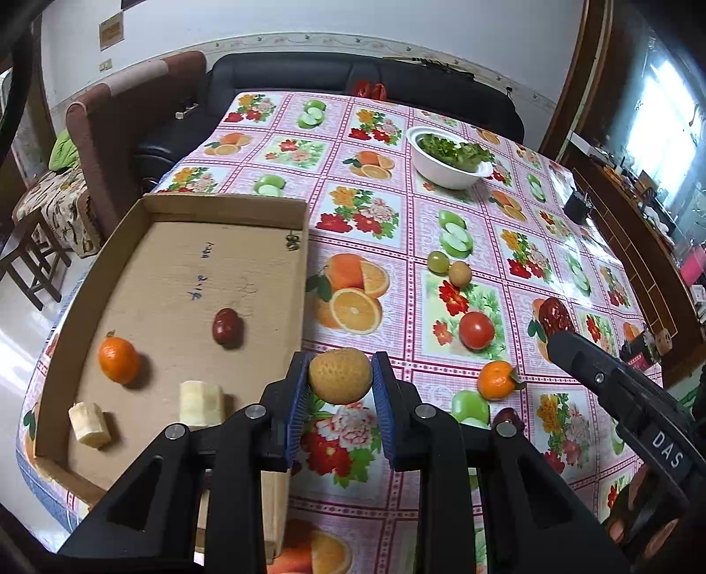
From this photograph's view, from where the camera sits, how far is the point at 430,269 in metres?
0.276

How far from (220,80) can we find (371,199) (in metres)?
1.467

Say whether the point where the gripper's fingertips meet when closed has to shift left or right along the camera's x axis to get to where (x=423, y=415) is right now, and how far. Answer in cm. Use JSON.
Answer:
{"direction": "right", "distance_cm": 2.6}

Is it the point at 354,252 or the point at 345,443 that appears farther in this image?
the point at 354,252

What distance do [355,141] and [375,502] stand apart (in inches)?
19.34

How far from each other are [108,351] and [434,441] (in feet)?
0.682

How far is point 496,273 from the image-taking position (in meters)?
0.289

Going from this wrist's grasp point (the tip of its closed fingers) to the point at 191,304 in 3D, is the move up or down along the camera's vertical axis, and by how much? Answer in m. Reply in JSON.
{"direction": "up", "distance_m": 0.022}

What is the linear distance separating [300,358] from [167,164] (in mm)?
1275

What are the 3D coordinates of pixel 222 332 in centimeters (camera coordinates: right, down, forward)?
(-8.7, 3.2, 18.7)

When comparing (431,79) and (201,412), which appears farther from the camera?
(431,79)

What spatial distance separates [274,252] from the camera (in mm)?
263

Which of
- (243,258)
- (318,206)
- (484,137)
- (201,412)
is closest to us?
(201,412)

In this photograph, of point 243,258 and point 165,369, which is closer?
point 165,369

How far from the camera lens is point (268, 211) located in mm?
268

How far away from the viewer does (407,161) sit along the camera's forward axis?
417mm

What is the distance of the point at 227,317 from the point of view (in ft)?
0.636

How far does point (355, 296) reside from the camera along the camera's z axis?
0.814 feet

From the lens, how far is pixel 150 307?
20.3 cm

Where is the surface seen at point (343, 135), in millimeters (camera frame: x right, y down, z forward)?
(6, -272, 428)

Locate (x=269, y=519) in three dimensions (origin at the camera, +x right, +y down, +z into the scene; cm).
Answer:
(-4.5, 14.9, 12.6)

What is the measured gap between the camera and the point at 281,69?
42.29 inches

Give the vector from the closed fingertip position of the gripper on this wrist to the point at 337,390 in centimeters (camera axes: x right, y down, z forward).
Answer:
(-0.1, 0.7, -2.2)

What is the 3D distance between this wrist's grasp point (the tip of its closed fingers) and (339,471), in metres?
0.093

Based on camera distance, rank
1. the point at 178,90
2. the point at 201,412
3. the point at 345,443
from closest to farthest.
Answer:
1. the point at 201,412
2. the point at 345,443
3. the point at 178,90

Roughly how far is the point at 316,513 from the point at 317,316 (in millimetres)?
158

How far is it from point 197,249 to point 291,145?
259mm
